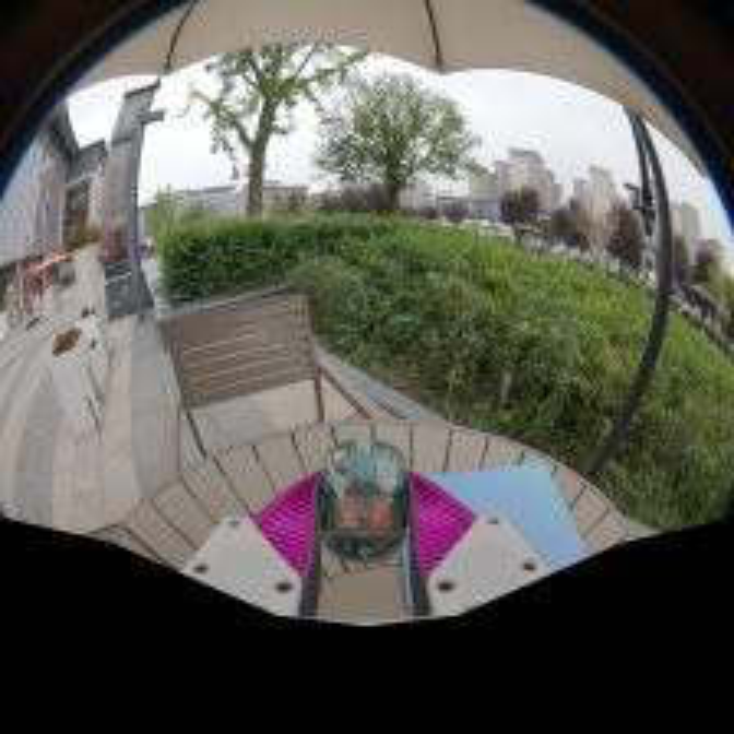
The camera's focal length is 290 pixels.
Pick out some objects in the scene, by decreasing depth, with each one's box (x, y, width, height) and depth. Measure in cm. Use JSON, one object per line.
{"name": "green tree", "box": [442, 200, 27, 26], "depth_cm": 552.0}
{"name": "green tree", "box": [498, 187, 43, 36], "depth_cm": 443.2}
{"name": "green tree", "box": [180, 203, 40, 20], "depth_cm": 391.5}
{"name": "green tree", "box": [547, 206, 43, 46], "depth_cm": 386.8}
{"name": "green tree", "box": [147, 184, 27, 58], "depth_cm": 344.4}
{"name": "brown slatted chair", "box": [164, 292, 229, 183], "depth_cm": 82.3}
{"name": "blue folder", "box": [403, 462, 184, 147], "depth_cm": 35.0}

